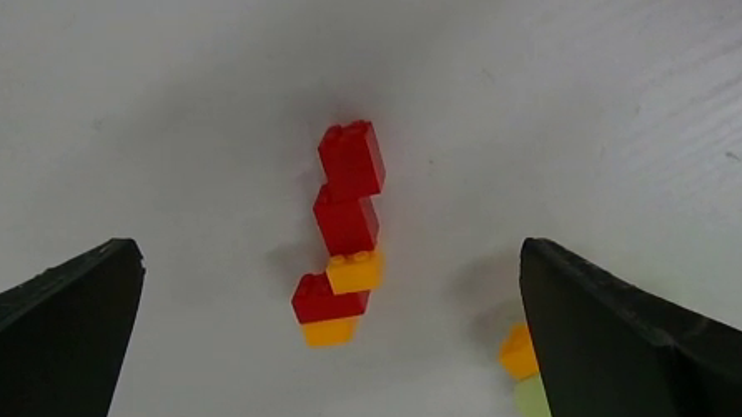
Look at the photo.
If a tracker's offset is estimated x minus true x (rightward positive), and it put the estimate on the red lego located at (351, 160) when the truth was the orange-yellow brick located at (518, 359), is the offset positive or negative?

negative

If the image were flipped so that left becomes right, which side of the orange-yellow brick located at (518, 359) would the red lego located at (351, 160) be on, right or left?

right

